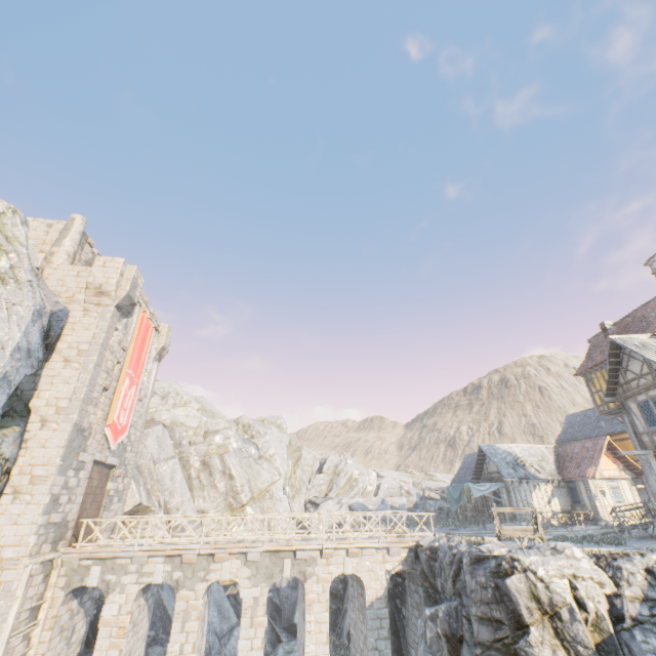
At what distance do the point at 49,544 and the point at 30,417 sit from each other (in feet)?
18.6

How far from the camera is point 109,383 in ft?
60.5

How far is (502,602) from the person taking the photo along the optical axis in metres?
11.0

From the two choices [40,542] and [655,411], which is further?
[655,411]

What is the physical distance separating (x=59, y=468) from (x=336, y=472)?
3020 cm

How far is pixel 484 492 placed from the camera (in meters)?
26.6

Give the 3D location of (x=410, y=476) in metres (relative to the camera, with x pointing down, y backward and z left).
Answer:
(23.58, -52.22, -13.14)

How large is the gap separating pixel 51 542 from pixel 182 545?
5.48 metres

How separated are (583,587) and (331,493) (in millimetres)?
29256

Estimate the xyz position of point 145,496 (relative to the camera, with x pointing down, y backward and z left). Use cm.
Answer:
(1247, -2425, 1353)

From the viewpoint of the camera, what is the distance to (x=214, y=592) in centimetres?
2433

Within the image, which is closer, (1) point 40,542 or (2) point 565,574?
(2) point 565,574

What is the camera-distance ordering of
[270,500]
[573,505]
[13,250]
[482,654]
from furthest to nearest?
[270,500] → [573,505] → [13,250] → [482,654]

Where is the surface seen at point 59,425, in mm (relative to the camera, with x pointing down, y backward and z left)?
(4595, -15398, 12583)

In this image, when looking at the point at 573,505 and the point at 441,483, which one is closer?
the point at 573,505

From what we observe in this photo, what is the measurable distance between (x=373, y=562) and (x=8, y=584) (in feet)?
50.9

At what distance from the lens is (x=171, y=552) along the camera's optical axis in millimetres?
15664

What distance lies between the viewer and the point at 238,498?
31.3 meters

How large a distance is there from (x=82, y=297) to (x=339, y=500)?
98.6 ft

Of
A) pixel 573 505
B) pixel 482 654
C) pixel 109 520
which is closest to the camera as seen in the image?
pixel 482 654

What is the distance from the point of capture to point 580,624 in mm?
9281

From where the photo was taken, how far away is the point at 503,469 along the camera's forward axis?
1078 inches

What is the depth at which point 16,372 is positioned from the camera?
12.1m
